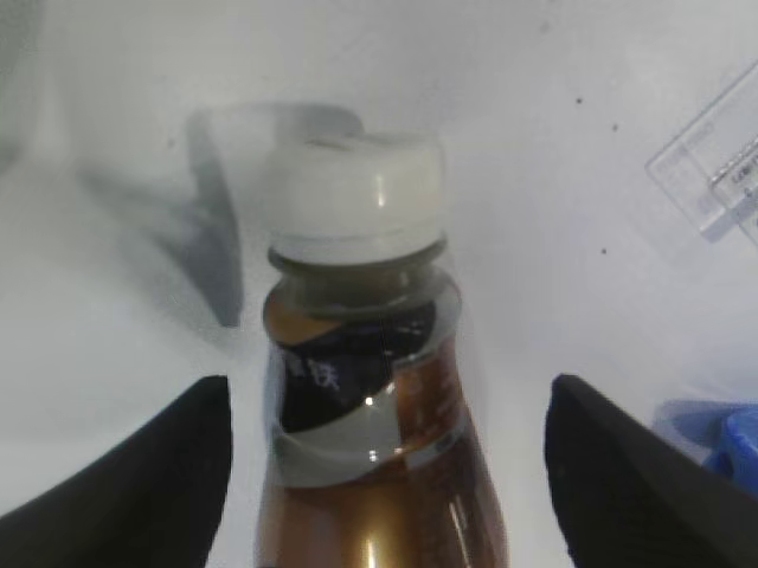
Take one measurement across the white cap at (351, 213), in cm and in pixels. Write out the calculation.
Real span ≈ 2.2 cm
Opposite edges: (351, 136), (351, 264)
Span in pixels = 264 - 136 = 128 px
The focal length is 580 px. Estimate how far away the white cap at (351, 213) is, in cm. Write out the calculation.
Distance = focal length * real span / span in pixels = 580 * 2.2 / 128 = 10.0 cm
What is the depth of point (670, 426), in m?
0.17
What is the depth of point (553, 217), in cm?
14.0
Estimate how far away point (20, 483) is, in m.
0.15
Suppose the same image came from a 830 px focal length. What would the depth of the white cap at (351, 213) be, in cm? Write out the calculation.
Distance = focal length * real span / span in pixels = 830 * 2.2 / 128 = 14.3 cm
